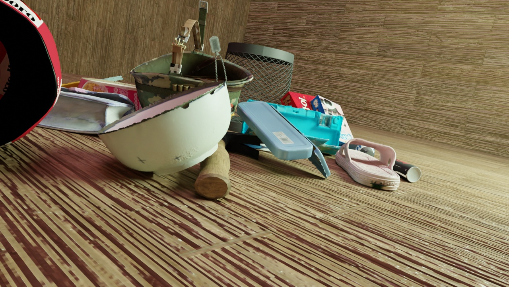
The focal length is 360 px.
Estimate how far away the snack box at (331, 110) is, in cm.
94.6
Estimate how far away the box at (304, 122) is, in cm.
79.5
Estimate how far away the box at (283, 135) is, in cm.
62.4
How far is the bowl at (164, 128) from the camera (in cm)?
42.6
